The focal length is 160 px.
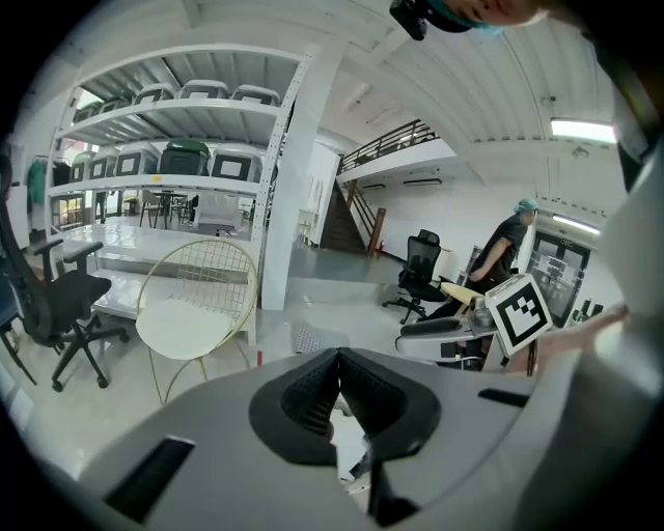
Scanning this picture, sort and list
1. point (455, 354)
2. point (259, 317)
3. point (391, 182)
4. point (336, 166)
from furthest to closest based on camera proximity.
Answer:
point (391, 182) → point (336, 166) → point (259, 317) → point (455, 354)

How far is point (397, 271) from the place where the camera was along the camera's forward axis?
3069 millimetres

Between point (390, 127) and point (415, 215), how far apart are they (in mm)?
4075

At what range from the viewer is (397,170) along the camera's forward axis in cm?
345.2

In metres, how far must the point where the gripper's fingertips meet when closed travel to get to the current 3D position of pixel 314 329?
1.33

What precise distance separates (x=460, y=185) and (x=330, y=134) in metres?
6.12

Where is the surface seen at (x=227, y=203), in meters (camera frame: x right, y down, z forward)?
(-1.185, -0.716, 1.466)

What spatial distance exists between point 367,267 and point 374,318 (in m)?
1.24

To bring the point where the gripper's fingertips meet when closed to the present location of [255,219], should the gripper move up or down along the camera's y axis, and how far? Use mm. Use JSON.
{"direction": "up", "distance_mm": 302}

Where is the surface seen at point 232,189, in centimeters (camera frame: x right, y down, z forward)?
(-49.3, -38.3, 63.3)

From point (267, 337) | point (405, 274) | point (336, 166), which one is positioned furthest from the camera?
point (336, 166)

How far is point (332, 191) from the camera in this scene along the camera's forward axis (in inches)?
124.14

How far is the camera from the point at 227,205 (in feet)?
4.83

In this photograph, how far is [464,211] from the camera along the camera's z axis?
284.9 centimetres

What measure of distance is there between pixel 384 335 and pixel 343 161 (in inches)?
291.49

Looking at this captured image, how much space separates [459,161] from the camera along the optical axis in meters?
2.02

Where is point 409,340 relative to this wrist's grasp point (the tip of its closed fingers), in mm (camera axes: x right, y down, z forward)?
(92, 45, 79)

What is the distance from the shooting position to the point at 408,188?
172.01 inches

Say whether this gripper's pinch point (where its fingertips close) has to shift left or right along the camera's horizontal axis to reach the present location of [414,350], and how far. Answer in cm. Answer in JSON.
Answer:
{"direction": "right", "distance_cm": 9.8}

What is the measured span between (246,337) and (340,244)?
10.581ft

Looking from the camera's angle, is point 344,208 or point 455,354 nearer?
point 455,354

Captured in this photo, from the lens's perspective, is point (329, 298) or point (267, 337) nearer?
point (267, 337)

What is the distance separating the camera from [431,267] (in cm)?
194.7

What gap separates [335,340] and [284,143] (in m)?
1.66

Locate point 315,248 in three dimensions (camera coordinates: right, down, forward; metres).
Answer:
(-0.407, -0.428, 3.334)

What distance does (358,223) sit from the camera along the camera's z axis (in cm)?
513.7

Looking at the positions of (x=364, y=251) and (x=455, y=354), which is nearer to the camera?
(x=455, y=354)
